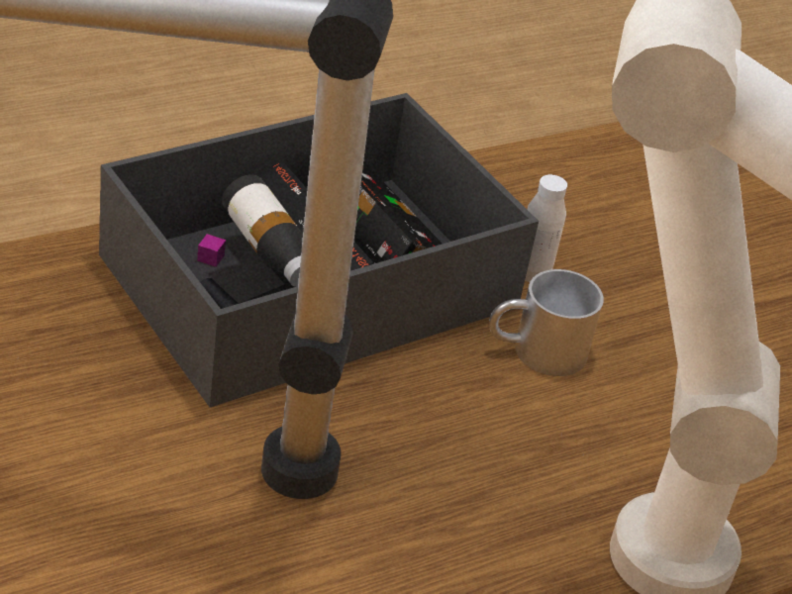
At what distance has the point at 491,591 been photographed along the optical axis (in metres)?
1.468

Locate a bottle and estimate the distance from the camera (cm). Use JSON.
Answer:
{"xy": [547, 225], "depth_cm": 176.9}

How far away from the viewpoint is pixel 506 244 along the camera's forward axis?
5.582 ft

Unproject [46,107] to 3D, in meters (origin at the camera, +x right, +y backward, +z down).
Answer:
(-0.692, -3.211, -0.375)

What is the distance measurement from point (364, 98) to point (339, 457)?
405 mm

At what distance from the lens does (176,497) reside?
1.505 m

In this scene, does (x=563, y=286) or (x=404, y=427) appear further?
(x=563, y=286)

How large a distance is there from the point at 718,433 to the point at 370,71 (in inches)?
16.70

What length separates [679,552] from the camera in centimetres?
147.0

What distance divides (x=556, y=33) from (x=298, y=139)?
200.2 centimetres

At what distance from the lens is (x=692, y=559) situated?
1475 millimetres

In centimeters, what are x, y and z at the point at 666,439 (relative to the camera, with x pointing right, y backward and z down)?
(27.6, -165.4, 14.5)

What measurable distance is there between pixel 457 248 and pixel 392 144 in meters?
0.274

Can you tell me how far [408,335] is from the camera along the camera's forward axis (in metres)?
1.705

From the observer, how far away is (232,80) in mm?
3373

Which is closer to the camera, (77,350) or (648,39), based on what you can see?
(648,39)

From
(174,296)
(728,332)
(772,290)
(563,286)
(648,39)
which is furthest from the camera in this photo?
(772,290)

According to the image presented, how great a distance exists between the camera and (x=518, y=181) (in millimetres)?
1968

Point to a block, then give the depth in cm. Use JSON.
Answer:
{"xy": [211, 250], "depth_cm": 175.2}
